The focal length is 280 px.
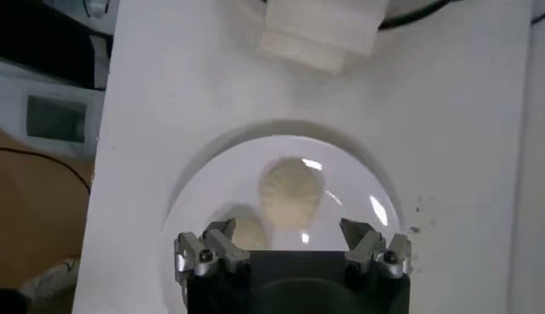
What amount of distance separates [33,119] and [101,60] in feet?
0.891

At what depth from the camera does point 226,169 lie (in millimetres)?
347

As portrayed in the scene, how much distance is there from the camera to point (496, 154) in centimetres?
39.9

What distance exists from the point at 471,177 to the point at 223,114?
1.181ft

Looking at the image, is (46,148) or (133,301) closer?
(133,301)

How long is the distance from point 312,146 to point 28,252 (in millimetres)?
1227

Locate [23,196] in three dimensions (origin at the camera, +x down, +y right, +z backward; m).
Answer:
(0.142, -0.934, -1.024)

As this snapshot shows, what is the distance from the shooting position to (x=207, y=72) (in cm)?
36.7

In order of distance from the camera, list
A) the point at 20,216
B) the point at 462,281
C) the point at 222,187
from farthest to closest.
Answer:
the point at 20,216
the point at 462,281
the point at 222,187

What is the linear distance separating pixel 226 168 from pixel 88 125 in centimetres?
72.5

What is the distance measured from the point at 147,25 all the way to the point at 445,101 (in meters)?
0.422

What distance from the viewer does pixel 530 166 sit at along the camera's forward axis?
402mm

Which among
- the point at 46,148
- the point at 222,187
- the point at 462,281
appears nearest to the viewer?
the point at 222,187

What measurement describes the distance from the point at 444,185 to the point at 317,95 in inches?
8.71

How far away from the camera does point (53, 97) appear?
822 mm

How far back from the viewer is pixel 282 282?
136mm

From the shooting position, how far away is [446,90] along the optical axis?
39.4 centimetres

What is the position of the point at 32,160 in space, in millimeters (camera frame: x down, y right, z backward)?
(10, -904, -1028)

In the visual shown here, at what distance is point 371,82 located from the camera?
385 millimetres

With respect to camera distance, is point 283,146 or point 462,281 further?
point 462,281

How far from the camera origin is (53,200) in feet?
3.390

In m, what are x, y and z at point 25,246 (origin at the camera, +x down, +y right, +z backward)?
(0.324, -0.926, -1.023)

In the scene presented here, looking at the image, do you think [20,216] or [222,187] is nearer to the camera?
[222,187]
